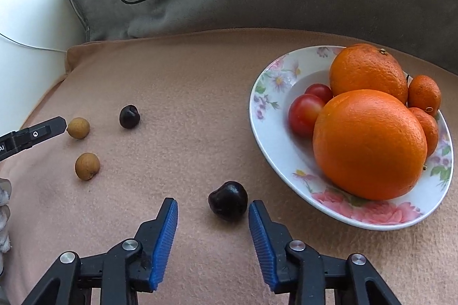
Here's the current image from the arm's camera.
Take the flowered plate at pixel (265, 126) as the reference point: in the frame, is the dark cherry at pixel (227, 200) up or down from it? down
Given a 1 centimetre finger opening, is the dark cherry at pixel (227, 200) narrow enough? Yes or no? No.
